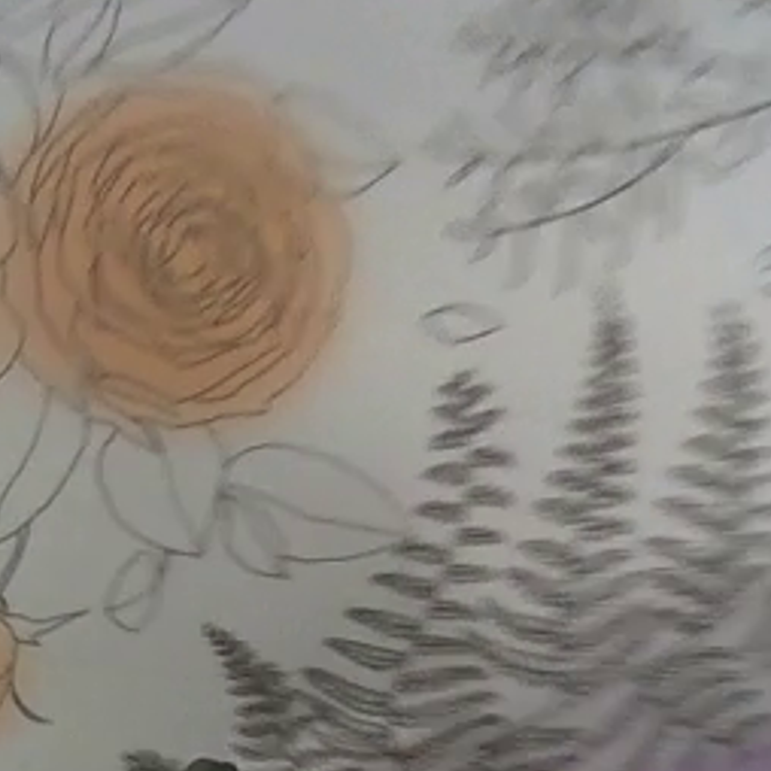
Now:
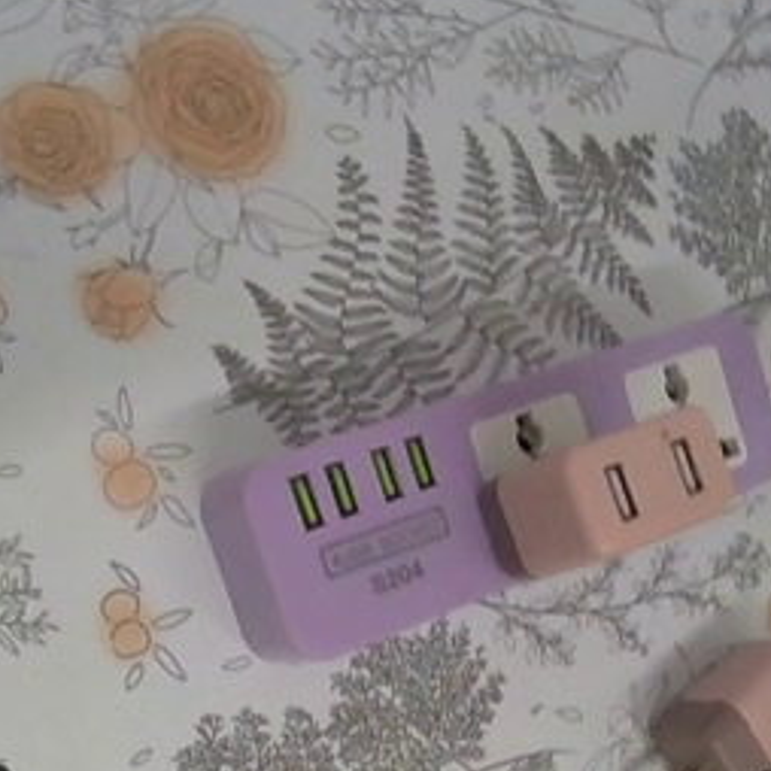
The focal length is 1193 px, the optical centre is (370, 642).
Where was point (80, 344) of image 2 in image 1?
out of view
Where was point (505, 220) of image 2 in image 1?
[761, 493]
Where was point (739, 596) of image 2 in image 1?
out of view
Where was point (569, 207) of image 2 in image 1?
out of view
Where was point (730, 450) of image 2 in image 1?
out of view
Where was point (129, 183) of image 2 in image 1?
out of view
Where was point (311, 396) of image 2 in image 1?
out of view
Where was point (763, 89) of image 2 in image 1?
out of view
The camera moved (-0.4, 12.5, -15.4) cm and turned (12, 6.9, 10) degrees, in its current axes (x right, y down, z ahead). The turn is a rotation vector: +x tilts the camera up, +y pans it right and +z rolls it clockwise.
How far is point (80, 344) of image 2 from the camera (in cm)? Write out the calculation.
Same point in image 1: out of view, so can't triangulate
Depth ≈ 28.2 cm
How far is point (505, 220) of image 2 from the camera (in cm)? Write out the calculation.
Same point in image 1: (761, 493)
Lens distortion: small
Corrected for the turn = (761, 493) rotated by (-12, -6.9, -10) degrees = (596, 693)
Disparity in y = 693 − 220 = 473 px
Pixels from centre = 693 − 642 = 51 px
Depth = (focal length × move down − pixels from centre × move ahead) / disparity = (1193 × 12.5 − 51 × (-15.4)) / 473 = (14912.5 − (-785.4)) / 473 = 15697.9 / 473 = 33.2 cm
